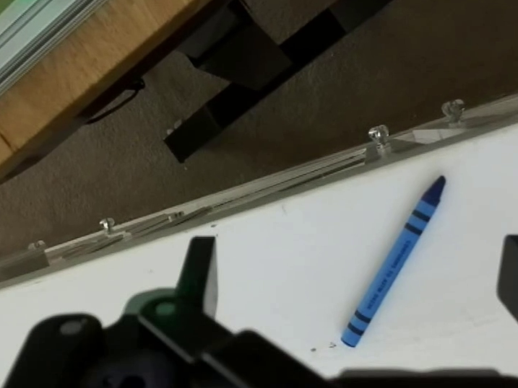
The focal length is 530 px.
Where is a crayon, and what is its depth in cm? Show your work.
Location: (392, 264)
Edges: (346, 344), (443, 176)
Size in the image = √((443 - 346)² + (344 - 176)²) = 194 px
Physical size ≈ 8.7 cm
Distance from the camera = focal length × physical size / size in the image = 530 × 8.7 / 194 = 23.8 cm
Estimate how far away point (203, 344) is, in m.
0.10
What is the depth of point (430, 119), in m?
1.16
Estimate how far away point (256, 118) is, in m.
1.22
